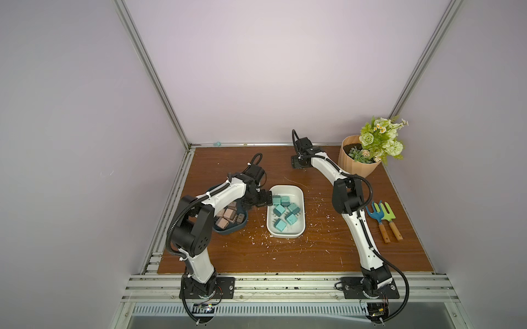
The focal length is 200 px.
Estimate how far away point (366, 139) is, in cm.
87.5
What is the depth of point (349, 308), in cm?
70.9
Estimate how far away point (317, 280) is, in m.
0.777
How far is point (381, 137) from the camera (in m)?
0.858
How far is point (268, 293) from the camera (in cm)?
73.8
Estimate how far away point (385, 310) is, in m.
0.717
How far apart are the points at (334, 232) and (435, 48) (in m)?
0.871
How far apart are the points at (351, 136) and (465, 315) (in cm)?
79.3
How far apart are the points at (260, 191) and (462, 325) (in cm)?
83.2
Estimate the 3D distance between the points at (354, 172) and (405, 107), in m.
0.436
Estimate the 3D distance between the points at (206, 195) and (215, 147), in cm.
76.7
